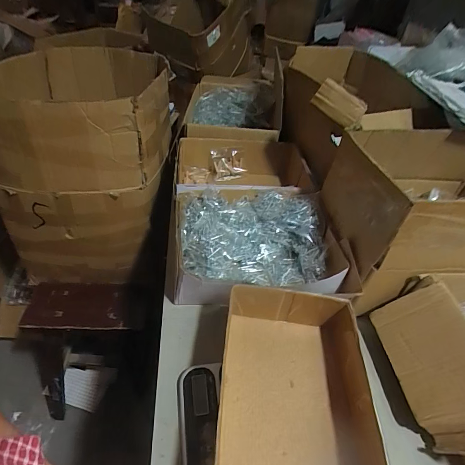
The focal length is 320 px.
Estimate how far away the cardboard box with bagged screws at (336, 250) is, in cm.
60.6
